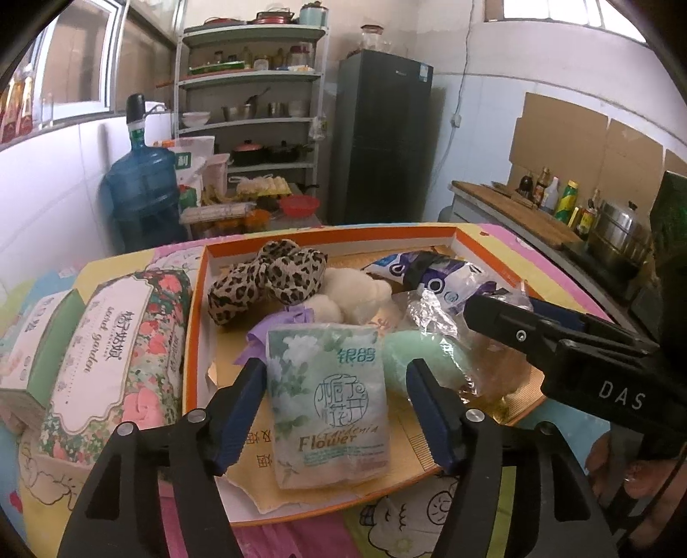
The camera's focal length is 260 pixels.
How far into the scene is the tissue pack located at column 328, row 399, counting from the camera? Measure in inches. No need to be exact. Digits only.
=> 4
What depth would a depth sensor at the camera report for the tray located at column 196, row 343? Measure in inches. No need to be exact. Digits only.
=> 6
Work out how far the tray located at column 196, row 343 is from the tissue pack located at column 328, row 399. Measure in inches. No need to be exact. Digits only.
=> 4
